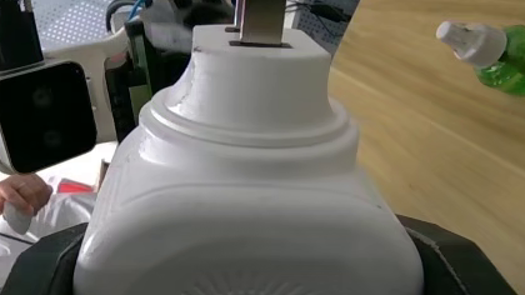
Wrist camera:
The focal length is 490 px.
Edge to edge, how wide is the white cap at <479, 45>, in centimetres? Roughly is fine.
3 centimetres.
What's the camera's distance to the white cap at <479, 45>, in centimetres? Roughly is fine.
33 centimetres.
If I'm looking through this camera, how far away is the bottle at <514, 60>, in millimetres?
338 millimetres.
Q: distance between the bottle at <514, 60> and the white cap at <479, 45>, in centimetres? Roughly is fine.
3 centimetres.
